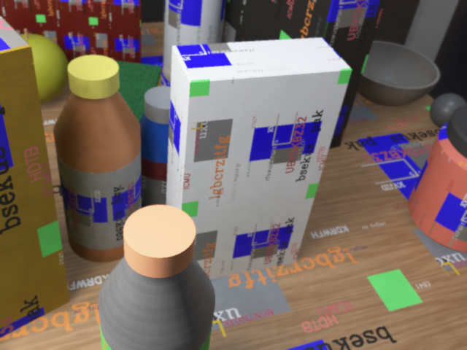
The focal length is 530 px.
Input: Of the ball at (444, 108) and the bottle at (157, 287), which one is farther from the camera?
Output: the ball
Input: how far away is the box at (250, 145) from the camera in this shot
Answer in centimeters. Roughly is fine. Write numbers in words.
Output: thirty-two centimetres
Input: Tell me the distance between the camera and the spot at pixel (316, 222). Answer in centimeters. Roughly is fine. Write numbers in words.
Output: forty-six centimetres
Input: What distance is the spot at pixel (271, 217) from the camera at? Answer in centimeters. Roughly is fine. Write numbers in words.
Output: thirty-seven centimetres
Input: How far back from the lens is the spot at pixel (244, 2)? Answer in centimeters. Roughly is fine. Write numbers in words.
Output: fifty-four centimetres
